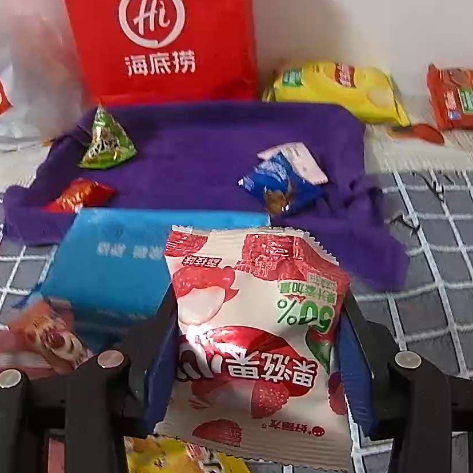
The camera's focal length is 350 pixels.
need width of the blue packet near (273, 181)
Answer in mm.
Approximately 58 millimetres.
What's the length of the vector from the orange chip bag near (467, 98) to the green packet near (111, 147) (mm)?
Approximately 474 millimetres.
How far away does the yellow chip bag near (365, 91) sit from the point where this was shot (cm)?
Approximately 43.3 centimetres.
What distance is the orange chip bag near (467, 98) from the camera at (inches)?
Approximately 16.6 inches.
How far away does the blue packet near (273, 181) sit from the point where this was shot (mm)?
Approximately 319 millimetres.
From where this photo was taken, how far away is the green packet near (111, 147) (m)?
Approximately 0.380 metres.
